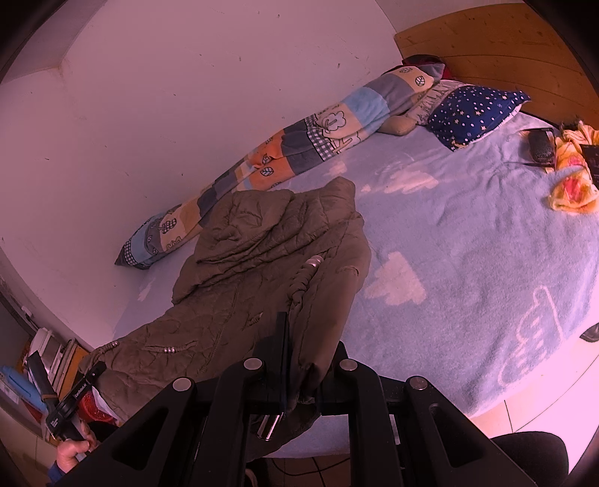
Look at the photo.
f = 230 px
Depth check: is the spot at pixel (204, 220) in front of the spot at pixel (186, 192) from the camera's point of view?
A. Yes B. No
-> A. Yes
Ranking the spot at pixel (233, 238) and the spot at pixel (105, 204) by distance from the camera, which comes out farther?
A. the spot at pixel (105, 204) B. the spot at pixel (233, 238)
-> A. the spot at pixel (105, 204)
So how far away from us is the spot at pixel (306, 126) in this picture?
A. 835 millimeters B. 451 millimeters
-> A. 835 millimeters
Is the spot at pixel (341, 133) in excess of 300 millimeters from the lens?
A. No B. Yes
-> B. Yes
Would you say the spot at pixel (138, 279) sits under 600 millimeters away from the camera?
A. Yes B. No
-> B. No
